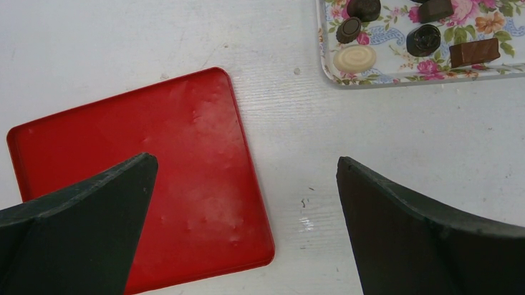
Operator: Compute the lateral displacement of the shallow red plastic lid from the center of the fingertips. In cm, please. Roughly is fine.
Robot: Should be 8cm left.
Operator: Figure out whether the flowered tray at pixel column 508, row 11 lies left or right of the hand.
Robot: For the flowered tray, it's right.
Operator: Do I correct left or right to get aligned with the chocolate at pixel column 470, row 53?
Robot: My answer: right.
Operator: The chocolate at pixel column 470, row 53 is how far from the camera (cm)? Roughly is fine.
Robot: The depth is 28cm.
